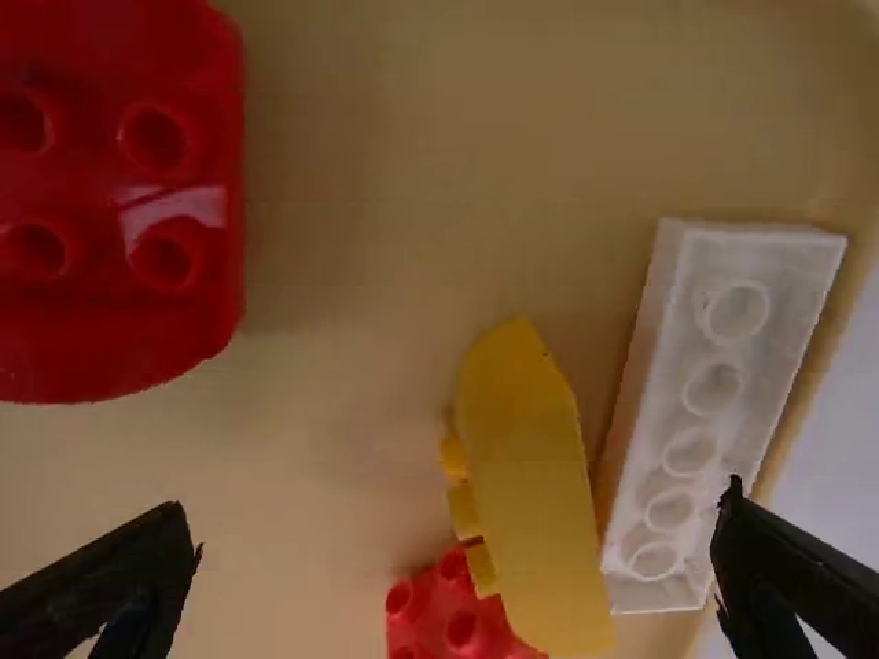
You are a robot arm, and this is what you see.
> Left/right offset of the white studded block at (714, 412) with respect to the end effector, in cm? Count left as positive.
-5.4
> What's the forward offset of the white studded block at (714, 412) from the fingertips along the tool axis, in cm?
2.2
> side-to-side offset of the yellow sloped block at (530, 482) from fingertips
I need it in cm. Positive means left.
-1.3
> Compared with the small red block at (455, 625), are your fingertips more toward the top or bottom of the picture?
top
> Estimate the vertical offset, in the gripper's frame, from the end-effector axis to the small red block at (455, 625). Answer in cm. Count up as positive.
-3.6
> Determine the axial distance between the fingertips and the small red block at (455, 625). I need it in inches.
0.3
